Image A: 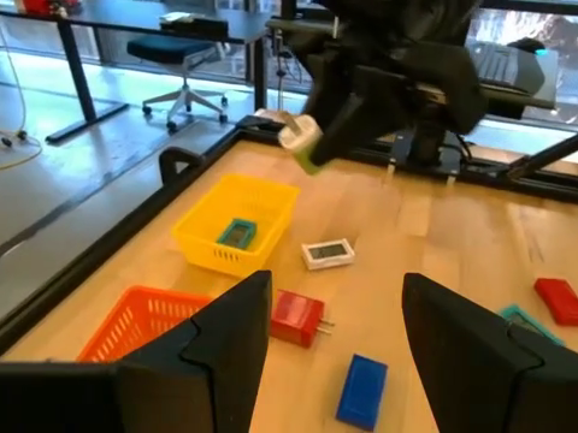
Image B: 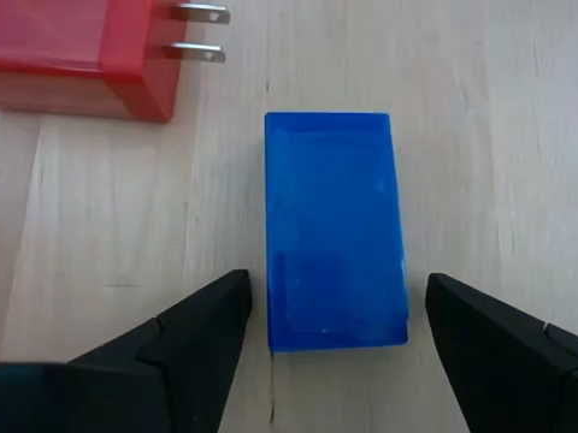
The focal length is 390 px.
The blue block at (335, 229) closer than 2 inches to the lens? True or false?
false
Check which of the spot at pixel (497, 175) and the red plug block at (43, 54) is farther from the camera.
the spot at pixel (497, 175)
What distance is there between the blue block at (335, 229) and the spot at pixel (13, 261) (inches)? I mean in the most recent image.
3.6 inches
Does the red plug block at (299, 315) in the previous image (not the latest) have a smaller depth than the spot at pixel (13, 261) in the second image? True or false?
false
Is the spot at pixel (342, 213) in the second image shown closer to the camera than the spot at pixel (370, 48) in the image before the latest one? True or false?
true
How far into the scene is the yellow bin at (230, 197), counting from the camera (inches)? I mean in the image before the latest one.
22.7 inches
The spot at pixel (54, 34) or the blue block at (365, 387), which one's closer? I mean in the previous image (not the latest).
the blue block at (365, 387)
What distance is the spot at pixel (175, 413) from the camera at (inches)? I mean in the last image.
2.4 inches
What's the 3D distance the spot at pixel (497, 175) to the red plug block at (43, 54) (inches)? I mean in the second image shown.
5.1 inches
